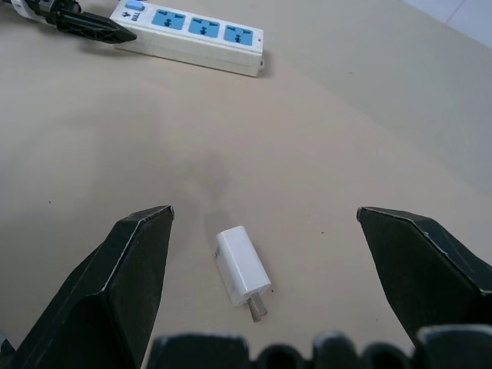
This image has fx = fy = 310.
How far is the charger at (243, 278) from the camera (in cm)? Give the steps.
Actual span ≈ 6.7 cm
Edges: (222, 231), (261, 316)
Apparent span = √((261 - 222)² + (316 - 231)²) = 94 px
Depth = focal length × actual span / apparent span = 310 × 6.7 / 94 = 22.1 cm
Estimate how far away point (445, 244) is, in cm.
6.6
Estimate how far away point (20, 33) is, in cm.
33.2
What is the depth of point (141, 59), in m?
0.357
